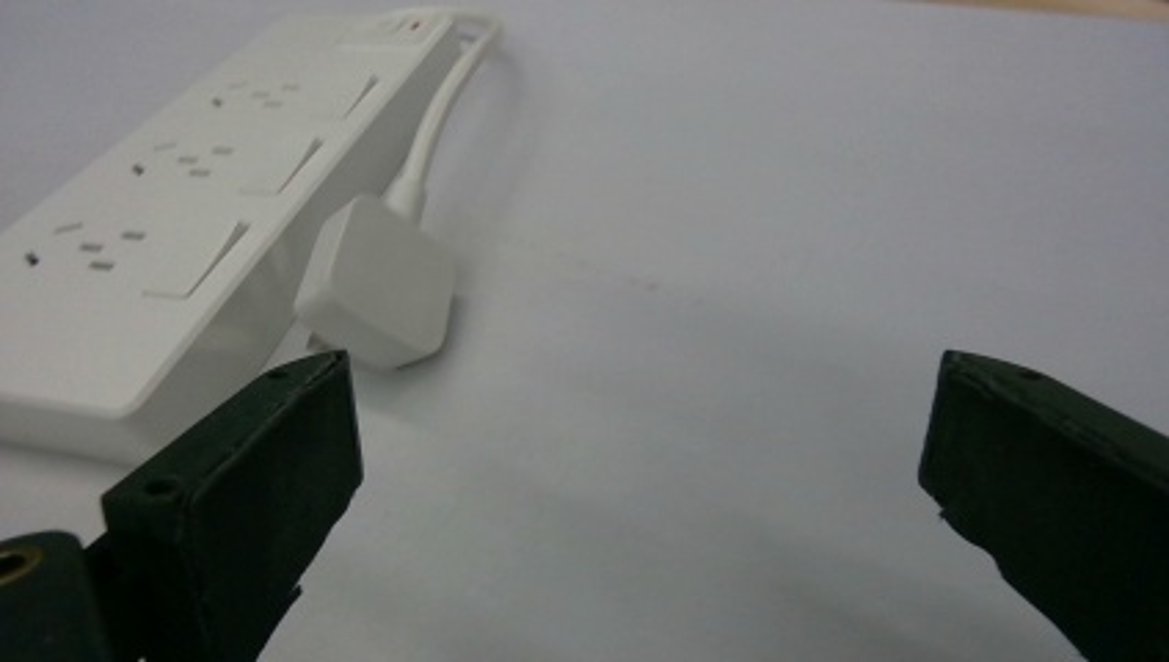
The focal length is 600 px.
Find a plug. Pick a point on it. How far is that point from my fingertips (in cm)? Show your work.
Where the fingertips would meet: pixel (631, 365), depth ≈ 11.2 cm
Plug: pixel (376, 296), depth ≈ 14.7 cm
Ahead = object depth - fingertip depth = 14.7 - 11.2 = 3.5 cm
Right of the fingertips ≈ -6.0 cm
Down from the fingertips ≈ -1.5 cm
Distance = √(ahead² + right² + down²) = √(3.5² + (-6.0)² + (-1.5)²) = 7.1 cm
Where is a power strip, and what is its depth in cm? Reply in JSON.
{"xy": [155, 257], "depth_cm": 16.3}
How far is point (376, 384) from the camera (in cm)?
16.0
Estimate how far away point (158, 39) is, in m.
0.334
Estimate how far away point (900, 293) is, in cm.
16.8
